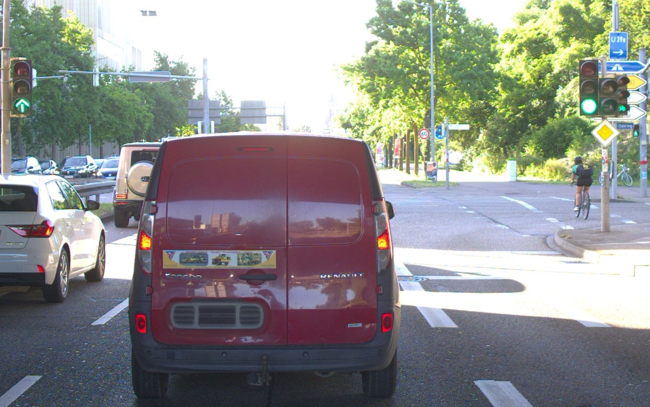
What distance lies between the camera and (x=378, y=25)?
75731mm

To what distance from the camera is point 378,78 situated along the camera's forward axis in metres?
78.3

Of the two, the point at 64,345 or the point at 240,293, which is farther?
the point at 64,345

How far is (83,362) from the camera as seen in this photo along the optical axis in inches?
402

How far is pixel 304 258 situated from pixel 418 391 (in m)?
1.76

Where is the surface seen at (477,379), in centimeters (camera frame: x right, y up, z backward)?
(111, -128, -946)

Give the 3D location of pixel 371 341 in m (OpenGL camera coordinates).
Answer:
(0.28, -0.83, -7.91)

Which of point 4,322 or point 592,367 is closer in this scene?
point 592,367

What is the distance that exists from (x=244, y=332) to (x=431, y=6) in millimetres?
67561

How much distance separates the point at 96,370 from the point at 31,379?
588 millimetres

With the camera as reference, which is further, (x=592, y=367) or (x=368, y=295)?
(x=592, y=367)

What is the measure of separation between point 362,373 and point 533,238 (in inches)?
741

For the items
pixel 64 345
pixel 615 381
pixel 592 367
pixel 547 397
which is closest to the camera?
pixel 547 397

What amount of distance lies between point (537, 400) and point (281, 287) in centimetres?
208

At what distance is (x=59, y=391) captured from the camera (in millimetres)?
8877

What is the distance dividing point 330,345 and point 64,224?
22.4 ft

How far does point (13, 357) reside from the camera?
411 inches

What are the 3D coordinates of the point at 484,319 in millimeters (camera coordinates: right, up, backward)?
(1631, -1171, -13236)

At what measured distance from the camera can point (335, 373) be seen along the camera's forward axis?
7.82 metres

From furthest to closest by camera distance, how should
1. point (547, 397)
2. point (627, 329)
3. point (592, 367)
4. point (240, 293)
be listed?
point (627, 329) > point (592, 367) > point (547, 397) > point (240, 293)

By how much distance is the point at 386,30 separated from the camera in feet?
242

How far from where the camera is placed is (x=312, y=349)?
25.8 feet

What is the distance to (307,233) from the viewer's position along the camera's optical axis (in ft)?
25.9
